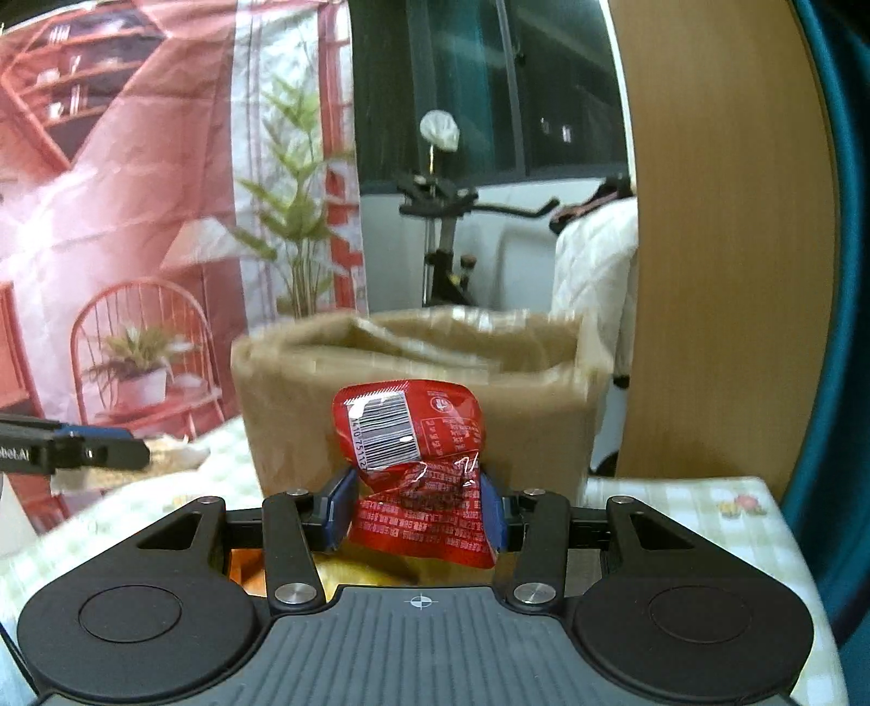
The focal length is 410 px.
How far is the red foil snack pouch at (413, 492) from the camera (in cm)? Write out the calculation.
Physical size ≈ 6.0 cm
Opposite edges: (405, 380), (419, 557)
Size in pixels = √((419 − 405)² + (557 − 380)²) = 178 px
Depth = focal length × physical size ÷ size in pixels = 410 × 6.0 ÷ 178 = 13.8 cm
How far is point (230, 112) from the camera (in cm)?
86.6
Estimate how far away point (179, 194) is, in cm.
86.1
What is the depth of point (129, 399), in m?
0.906
